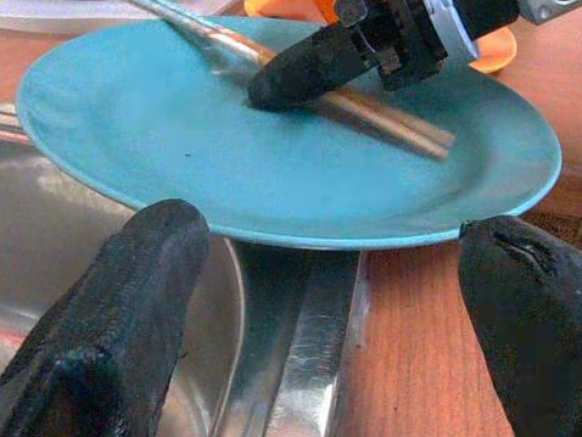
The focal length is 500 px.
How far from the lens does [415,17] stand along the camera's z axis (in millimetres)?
206

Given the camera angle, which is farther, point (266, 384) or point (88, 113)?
point (88, 113)

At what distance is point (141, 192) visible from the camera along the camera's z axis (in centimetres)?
16.3

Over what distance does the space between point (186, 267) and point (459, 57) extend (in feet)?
0.558

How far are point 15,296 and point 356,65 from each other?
0.833 feet

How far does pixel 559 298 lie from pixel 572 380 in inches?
0.42

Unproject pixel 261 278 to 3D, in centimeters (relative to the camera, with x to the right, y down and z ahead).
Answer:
(-1.1, 2.2, 18.2)

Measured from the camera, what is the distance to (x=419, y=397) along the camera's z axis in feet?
0.500

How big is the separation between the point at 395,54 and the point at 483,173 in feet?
0.215

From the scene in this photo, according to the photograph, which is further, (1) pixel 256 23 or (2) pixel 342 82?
(1) pixel 256 23

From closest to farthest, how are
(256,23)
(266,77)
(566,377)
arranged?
(566,377) → (266,77) → (256,23)

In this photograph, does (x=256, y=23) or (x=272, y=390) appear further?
(x=256, y=23)

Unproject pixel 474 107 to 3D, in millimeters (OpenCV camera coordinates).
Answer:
(91, -55, 244)

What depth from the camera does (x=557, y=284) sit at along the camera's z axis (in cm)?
7.3

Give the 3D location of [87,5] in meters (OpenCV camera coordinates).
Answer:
(-0.159, -0.166, 0.373)

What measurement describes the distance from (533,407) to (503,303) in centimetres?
1.6

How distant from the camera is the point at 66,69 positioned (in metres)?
0.223

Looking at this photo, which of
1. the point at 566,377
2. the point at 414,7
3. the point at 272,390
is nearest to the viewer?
the point at 566,377

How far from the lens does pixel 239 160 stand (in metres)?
0.225

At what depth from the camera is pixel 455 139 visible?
0.770ft

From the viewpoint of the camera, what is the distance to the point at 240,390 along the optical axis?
148mm

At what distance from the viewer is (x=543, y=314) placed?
7.3 cm

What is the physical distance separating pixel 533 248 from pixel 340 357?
0.291ft
